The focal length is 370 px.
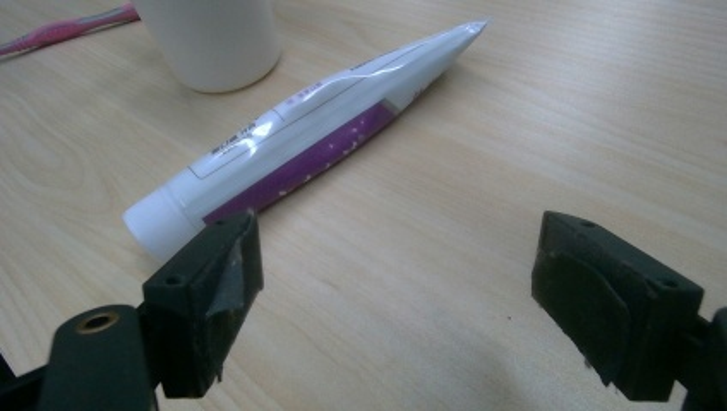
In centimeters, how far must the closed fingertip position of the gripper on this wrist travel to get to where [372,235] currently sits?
4.7

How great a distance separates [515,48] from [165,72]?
0.746ft

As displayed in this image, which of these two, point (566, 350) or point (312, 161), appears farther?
point (312, 161)

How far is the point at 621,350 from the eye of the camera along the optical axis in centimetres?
6.7

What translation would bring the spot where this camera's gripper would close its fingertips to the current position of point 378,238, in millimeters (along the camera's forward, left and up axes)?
(45, 2, -5)

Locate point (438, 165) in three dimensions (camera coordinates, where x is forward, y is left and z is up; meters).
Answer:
(0.178, -0.036, 0.020)

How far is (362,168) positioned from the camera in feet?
0.594

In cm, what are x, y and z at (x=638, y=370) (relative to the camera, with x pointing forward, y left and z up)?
(6.5, -4.9, -2.9)

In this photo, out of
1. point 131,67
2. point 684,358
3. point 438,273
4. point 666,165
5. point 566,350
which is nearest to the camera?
point 684,358

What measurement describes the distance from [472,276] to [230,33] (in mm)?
176

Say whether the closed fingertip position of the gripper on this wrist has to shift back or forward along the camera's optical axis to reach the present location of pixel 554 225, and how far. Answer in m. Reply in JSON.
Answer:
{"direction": "back", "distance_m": 0.025}

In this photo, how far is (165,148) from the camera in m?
0.203

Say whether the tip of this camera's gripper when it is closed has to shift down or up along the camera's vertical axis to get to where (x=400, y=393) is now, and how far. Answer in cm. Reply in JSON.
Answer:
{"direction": "down", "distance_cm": 5.3}

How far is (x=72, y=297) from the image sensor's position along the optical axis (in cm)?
15.4

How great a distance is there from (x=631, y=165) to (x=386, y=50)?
0.152m

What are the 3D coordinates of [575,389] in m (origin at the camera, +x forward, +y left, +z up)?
(0.118, -0.068, -0.058)

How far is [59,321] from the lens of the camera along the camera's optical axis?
0.148 meters

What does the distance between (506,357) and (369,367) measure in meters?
0.047

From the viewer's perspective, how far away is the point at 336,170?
0.181 m

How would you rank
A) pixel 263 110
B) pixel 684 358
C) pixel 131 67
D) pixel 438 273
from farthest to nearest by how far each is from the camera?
pixel 131 67 → pixel 263 110 → pixel 438 273 → pixel 684 358

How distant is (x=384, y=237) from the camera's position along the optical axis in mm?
157

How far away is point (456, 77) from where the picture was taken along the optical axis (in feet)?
0.705

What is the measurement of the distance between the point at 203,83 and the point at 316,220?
0.394 feet

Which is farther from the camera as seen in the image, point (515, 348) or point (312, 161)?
point (312, 161)

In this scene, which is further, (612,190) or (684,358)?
(612,190)

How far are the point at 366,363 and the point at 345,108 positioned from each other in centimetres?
11.0

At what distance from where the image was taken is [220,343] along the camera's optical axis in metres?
0.074
